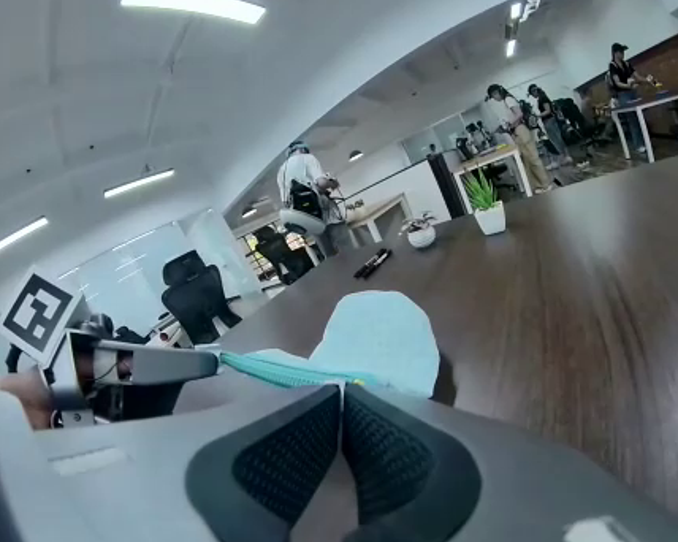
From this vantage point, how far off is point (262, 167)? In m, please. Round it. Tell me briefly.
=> Somewhere near 3.6 metres.
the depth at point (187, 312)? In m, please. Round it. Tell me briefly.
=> Close to 1.5 metres.
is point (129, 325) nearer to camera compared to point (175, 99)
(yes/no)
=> no
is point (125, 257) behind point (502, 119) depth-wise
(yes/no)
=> yes
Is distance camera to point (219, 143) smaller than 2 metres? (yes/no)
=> no
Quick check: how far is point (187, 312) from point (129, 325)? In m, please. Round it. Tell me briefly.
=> It's about 3.4 metres.
